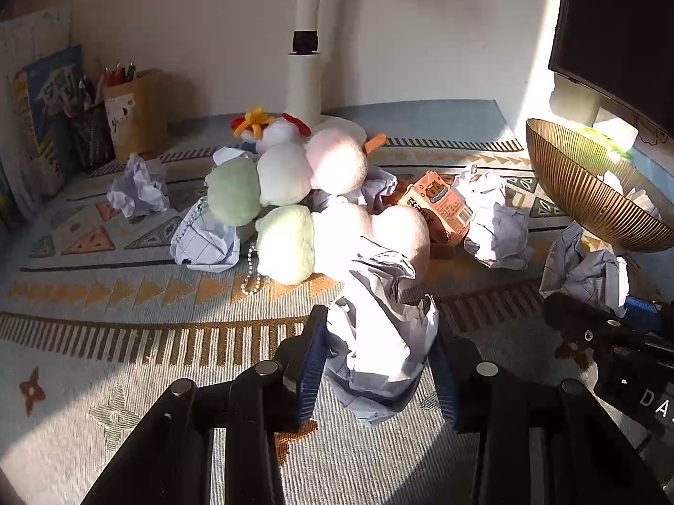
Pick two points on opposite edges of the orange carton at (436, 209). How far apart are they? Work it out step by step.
Physical size ≈ 5.7 cm
Edge pixels: (414, 182), (462, 239)
Size in the image = √((462 - 414)² + (239 - 182)²) = 75 px
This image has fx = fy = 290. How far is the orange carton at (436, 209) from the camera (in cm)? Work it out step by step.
Distance from the camera = focal length · physical size / size in the image = 290 · 5.7 / 75 = 22.0 cm
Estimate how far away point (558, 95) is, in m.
0.47
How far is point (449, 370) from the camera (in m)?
0.08
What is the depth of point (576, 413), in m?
0.05
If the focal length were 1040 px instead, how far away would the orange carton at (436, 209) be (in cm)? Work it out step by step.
Distance from the camera = focal length · physical size / size in the image = 1040 · 5.7 / 75 = 79.0 cm
